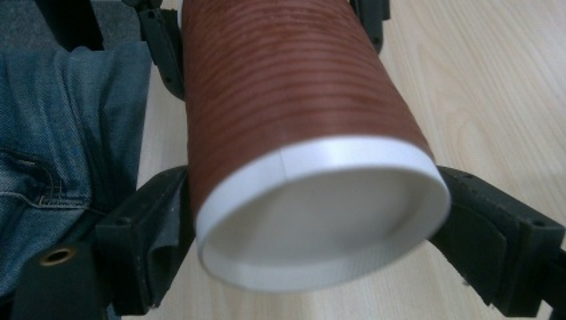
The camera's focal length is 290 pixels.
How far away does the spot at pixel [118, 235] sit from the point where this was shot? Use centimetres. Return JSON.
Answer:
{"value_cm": 6.0}
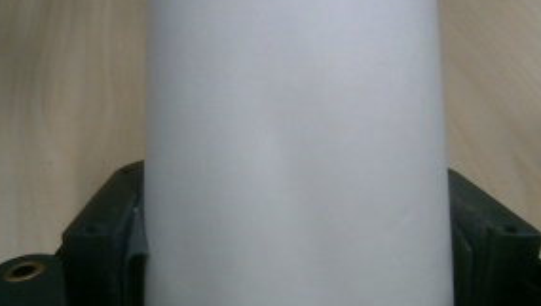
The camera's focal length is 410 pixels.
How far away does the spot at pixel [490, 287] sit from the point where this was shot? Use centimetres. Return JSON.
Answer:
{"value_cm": 6.7}
